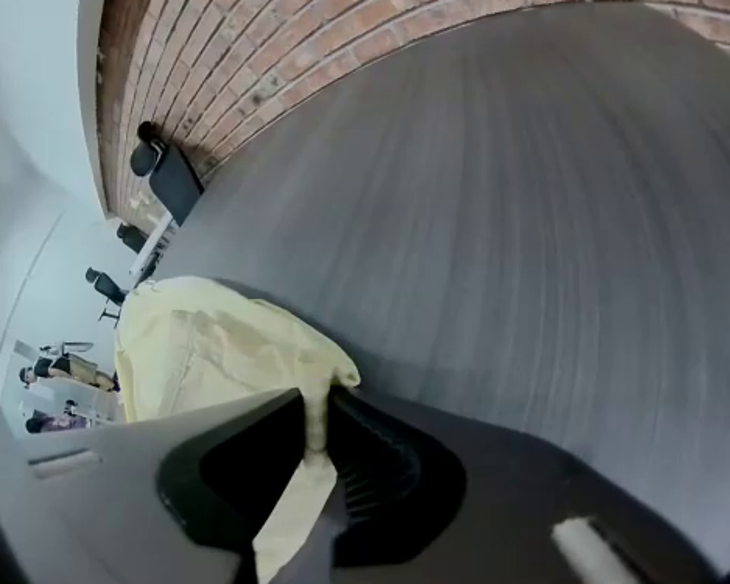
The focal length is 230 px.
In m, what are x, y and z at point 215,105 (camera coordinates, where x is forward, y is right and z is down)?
(0.528, -0.464, -0.614)

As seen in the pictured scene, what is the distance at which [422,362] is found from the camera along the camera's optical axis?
0.371ft

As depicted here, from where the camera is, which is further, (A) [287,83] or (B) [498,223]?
(A) [287,83]

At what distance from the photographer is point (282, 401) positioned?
0.093 metres

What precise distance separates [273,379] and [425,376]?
0.096 metres

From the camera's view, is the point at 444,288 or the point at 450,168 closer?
the point at 444,288

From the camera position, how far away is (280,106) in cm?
52.5

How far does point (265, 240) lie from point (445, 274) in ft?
0.657

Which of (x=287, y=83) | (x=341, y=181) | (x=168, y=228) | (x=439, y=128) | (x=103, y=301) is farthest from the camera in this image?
(x=103, y=301)

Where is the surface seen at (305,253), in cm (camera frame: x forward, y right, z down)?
(19.5, -5.0, -3.3)

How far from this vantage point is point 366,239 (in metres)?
0.167

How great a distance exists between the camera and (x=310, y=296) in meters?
0.169

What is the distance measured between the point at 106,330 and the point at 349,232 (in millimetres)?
4596

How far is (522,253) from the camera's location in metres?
0.110

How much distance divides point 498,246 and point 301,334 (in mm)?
125

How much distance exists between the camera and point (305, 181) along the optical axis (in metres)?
0.258

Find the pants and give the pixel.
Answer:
[308,447]

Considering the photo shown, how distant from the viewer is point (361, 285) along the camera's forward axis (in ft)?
0.495
